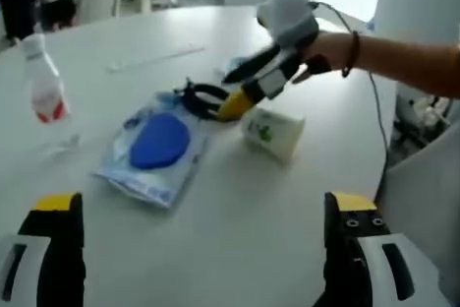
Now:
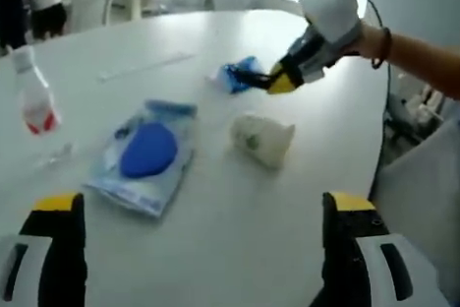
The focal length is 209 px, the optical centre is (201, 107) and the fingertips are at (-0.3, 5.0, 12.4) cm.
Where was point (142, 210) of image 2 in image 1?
[151, 201]
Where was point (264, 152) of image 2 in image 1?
[275, 145]
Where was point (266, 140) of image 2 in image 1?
[277, 133]
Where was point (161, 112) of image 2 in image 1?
[171, 104]
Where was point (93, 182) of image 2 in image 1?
[103, 172]
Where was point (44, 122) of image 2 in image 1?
[54, 111]
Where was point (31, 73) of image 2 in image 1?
[42, 60]
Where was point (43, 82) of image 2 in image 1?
[54, 70]
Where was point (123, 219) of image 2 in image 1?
[132, 209]
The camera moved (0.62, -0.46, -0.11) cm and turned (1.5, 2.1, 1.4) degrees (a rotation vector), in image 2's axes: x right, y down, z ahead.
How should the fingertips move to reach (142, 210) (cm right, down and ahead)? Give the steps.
Same point in image 1: (151, 201)
Lens distortion: too large to triangulate
Depth by eye ≈ 20.7 cm
Right of the camera ≈ -6.7 cm
Down from the camera ≈ 11.5 cm
From the fingertips = (right, down, depth) - fingertips = (-6.7, 11.5, 20.7) - (-0.3, 5.0, 12.4) = (-6.4, 6.5, 8.3) cm
Between the fingers? no
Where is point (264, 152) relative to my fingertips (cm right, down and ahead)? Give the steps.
Same point in image 1: (275, 145)
Lens distortion: small
Corrected for the turn = (275, 145) rotated by (-1.5, -2.1, -1.4) degrees = (268, 148)
Shift in x = 268 - 264 = 4 px, too small to triangulate
Depth by eye ≈ 27.4 cm
Right of the camera ≈ 8.7 cm
Down from the camera ≈ 6.1 cm
From the fingertips = (right, down, depth) - fingertips = (8.7, 6.1, 27.4) - (-0.3, 5.0, 12.4) = (9.0, 1.1, 15.0) cm
Between the fingers? no
